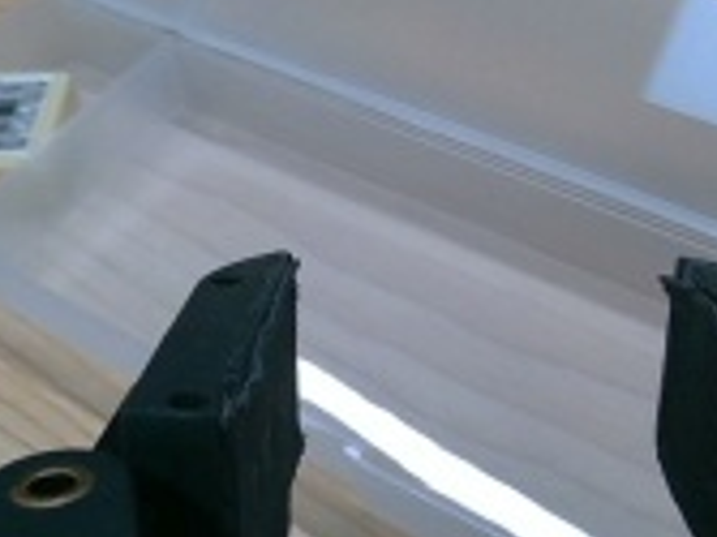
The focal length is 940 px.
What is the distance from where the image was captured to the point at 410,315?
0.187m

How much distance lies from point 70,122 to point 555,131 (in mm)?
112

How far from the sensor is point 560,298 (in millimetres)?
187

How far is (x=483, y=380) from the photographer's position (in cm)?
17.6

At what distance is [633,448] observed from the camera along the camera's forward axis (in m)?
0.164

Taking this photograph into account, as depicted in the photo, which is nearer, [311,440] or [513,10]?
[311,440]

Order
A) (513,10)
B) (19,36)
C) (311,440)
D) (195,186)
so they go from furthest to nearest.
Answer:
1. (19,36)
2. (195,186)
3. (513,10)
4. (311,440)

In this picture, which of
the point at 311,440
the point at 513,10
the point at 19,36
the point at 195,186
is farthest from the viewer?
the point at 19,36

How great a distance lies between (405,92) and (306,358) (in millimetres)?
63

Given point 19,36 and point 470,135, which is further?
point 19,36

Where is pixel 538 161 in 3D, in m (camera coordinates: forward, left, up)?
(0.192, -0.037, 0.022)

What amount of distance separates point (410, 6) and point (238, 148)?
5.2 centimetres

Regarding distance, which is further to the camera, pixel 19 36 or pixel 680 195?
pixel 19 36

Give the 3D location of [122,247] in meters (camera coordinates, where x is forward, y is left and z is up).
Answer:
(0.206, 0.051, 0.005)

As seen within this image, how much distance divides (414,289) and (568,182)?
38 millimetres

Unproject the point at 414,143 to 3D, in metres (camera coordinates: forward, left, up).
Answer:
(0.207, -0.013, 0.027)

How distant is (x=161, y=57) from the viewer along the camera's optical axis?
9.56 inches

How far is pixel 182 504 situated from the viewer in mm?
73

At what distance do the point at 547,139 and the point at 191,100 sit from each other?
0.303 feet

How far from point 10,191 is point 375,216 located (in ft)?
0.272

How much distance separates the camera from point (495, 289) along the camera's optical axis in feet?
0.622

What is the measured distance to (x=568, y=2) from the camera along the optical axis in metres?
0.187

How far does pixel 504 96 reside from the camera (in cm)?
19.5
